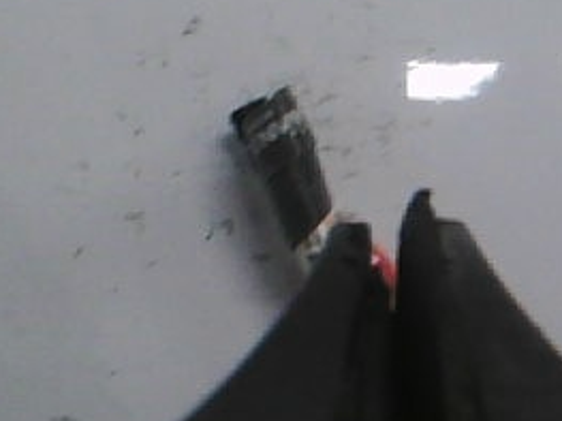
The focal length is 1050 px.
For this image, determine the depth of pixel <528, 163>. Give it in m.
Approximately 0.352m
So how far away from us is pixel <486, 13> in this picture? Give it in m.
Approximately 0.349m
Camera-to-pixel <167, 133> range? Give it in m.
Approximately 0.356m
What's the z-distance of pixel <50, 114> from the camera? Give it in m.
Approximately 0.358m
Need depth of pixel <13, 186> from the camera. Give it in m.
Approximately 0.360m
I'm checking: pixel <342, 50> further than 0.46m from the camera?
No
